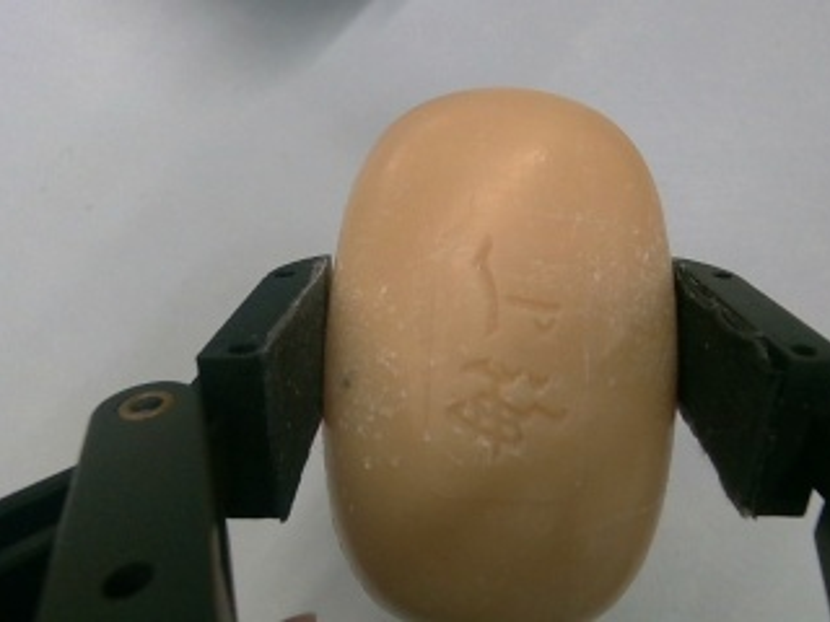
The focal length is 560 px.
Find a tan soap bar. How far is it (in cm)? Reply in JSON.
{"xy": [501, 356], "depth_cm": 8.3}
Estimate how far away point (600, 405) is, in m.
0.085
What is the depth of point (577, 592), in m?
0.086
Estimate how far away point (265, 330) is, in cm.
7.8
